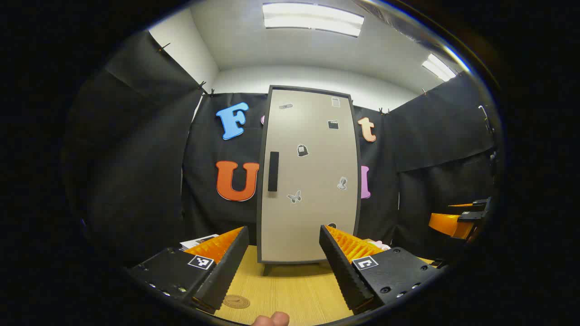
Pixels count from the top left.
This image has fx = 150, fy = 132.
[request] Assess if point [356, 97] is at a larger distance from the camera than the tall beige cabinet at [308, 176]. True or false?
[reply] True.
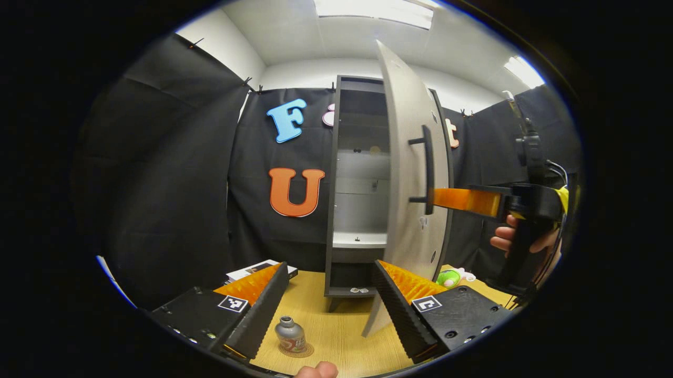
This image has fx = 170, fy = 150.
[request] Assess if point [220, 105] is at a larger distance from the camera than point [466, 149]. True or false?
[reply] False.
